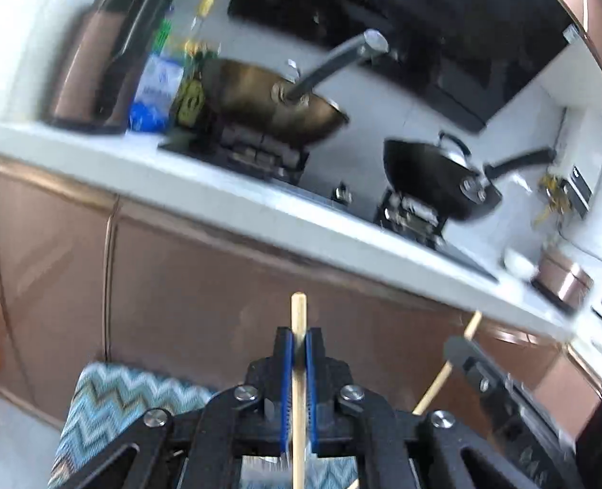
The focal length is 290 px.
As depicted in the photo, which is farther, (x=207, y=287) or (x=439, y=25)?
(x=439, y=25)

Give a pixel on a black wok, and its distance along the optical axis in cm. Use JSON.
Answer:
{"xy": [442, 176], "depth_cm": 52.0}

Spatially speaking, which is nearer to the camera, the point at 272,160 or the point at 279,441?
the point at 279,441

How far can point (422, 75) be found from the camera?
726mm

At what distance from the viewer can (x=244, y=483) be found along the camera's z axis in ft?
0.988

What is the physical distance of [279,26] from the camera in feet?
2.186

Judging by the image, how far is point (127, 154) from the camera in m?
0.288

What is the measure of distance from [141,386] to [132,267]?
0.665ft

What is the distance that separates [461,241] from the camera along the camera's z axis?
3.468 ft

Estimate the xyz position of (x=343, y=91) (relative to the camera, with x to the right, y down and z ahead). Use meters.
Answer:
(0.129, -0.466, 0.802)

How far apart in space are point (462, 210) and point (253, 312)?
476 mm

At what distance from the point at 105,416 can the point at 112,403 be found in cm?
2.7

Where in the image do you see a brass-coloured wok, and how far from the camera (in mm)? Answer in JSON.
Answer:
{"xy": [275, 104], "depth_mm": 441}

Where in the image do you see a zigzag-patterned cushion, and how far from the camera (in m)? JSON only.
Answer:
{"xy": [122, 395], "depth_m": 0.345}

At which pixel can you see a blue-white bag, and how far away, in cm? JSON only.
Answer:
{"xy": [156, 95], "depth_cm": 46.2}

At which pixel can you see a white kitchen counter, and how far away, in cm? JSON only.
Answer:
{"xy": [218, 195], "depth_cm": 31.2}

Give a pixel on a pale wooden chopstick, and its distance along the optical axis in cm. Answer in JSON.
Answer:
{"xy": [298, 419], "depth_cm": 11.0}

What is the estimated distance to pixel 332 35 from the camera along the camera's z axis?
2.221 feet

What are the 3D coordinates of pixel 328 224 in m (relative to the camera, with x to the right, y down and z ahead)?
(0.032, -0.024, 0.343)

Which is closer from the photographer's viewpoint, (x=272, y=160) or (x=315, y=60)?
(x=272, y=160)

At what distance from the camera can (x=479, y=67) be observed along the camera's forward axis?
630mm

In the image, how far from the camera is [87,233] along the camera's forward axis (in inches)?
12.27

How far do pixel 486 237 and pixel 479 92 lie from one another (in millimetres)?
620
